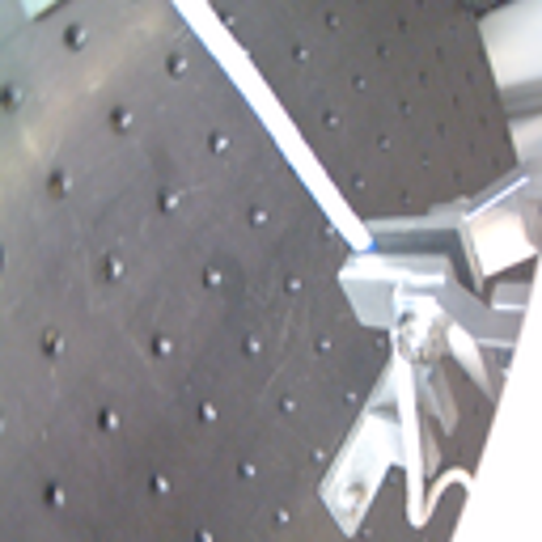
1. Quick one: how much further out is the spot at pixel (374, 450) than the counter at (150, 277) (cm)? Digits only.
5.8
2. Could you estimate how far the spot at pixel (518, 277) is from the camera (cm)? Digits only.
29.6
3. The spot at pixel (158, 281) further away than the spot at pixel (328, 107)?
No.
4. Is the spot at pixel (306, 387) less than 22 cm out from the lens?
Yes.
